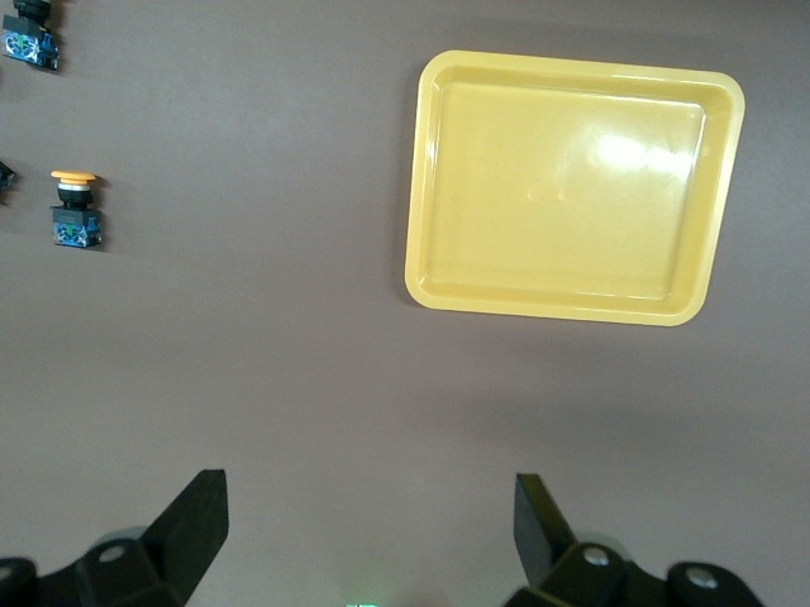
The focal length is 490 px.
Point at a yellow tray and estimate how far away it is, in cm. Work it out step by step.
Location: (570, 189)
Edges: (413, 177), (725, 201)
Size in the image = √((725 - 413)² + (201 - 177)²) = 313 px
Real size ≈ 33.4 cm
Depth = focal length × real size / size in the image = 490 × 33.4 / 313 = 52.3 cm
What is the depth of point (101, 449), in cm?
61.1
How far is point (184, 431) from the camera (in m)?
0.605
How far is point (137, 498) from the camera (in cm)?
62.6
